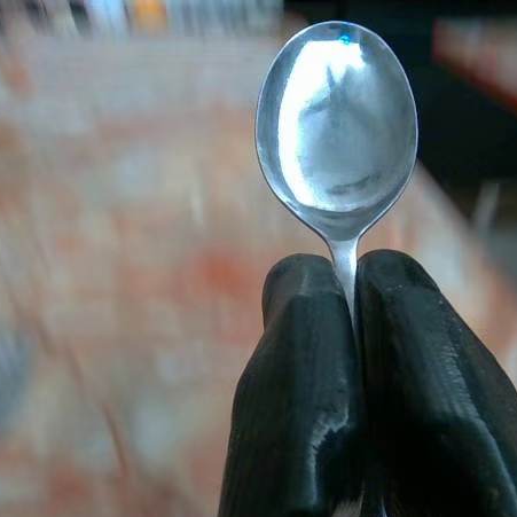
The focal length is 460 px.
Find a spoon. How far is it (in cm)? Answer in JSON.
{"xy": [337, 120], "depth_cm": 11.7}
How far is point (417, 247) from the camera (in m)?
0.279
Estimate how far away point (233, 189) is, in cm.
32.4
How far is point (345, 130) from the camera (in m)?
0.117
